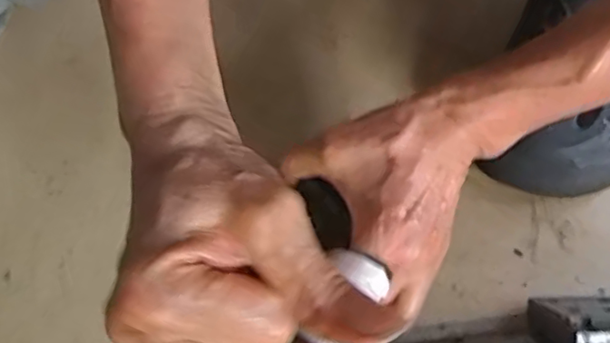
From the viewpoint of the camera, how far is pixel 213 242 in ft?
0.670

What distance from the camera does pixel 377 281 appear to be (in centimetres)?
30.9

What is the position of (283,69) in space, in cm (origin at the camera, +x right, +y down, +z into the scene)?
(-1.7, -8.3, 48.7)

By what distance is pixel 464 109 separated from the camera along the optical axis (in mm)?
323

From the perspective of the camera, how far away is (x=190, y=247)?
20.0 cm

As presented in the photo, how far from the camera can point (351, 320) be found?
0.192 metres

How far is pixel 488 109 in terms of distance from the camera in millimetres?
320

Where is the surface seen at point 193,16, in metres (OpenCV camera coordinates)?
(-0.047, -0.065, 0.254)

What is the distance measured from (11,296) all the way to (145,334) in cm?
27.4

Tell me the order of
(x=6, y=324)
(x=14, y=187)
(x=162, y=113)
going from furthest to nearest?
1. (x=14, y=187)
2. (x=6, y=324)
3. (x=162, y=113)

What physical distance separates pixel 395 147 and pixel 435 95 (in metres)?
0.036

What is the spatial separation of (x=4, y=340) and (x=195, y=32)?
0.286 metres

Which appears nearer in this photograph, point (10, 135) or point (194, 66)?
point (194, 66)

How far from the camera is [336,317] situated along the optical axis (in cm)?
19.5

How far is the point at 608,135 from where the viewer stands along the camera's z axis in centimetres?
37.8

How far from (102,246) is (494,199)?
28.4cm

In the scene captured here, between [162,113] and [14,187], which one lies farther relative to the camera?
[14,187]

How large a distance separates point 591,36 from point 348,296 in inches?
7.56

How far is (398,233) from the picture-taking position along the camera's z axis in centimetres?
31.8

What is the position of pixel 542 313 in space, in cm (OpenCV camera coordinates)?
(15.1, 9.0, 37.4)

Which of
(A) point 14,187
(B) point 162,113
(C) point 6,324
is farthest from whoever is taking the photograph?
(A) point 14,187

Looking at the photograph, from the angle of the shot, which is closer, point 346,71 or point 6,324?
point 6,324
